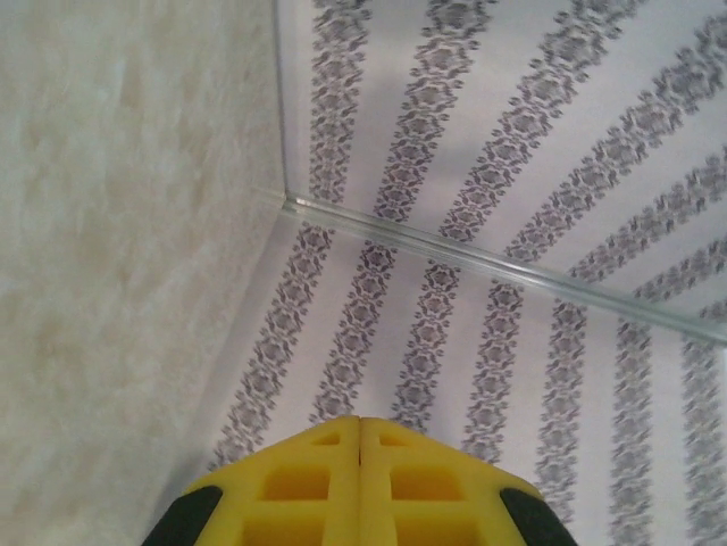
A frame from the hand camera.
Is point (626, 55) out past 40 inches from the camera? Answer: No
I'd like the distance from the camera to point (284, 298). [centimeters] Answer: The camera is 85.1 centimeters from point (284, 298).
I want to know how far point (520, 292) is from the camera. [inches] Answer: I'd say 35.6 inches.
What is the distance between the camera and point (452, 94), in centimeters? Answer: Around 59.7 centimeters.
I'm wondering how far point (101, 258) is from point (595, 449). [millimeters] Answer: My estimate is 846 millimeters.
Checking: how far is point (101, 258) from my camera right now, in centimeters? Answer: Estimated at 32.3 centimeters.
